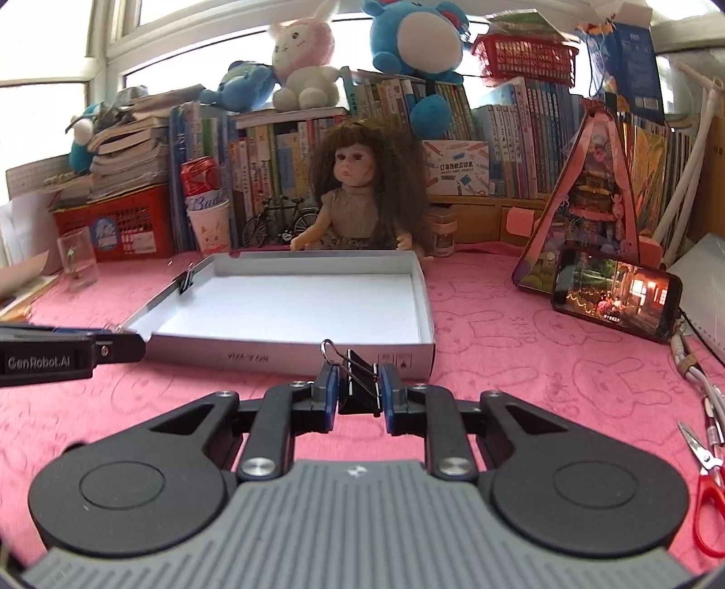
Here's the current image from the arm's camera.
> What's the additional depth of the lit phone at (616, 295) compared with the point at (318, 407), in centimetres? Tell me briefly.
The gap is 21.6 cm.
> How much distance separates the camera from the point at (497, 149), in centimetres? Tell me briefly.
That's 52.4 cm.
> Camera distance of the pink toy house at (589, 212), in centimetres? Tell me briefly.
33.8 cm or so.
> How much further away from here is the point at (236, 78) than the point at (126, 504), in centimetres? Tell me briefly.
51.0 cm behind.
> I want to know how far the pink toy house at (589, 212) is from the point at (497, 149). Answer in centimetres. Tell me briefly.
Just about 24.3 cm.
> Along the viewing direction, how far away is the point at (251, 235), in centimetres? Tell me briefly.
I'd estimate 61.4 cm.
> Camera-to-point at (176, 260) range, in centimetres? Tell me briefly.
Maybe 58.7 cm.
